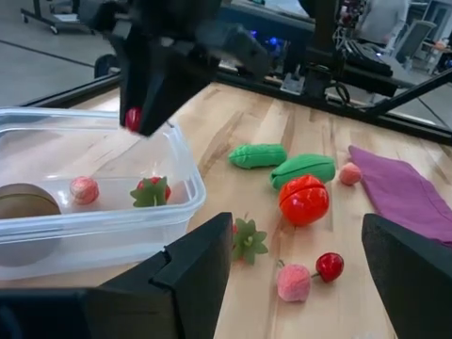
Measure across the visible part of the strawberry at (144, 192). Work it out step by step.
Real span ≈ 3.5 cm
Edges: (130, 194), (169, 190)
Apparent span = √((169 - 130)² + (194 - 190)²) = 39 px
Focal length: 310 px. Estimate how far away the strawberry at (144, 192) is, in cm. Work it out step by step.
Depth = focal length × real span / apparent span = 310 × 3.5 / 39 = 27.8 cm
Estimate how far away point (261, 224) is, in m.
0.302
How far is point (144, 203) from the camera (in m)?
0.280
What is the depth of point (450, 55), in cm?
342.4
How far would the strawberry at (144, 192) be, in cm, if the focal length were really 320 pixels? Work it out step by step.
Depth = focal length × real span / apparent span = 320 × 3.5 / 39 = 28.7 cm
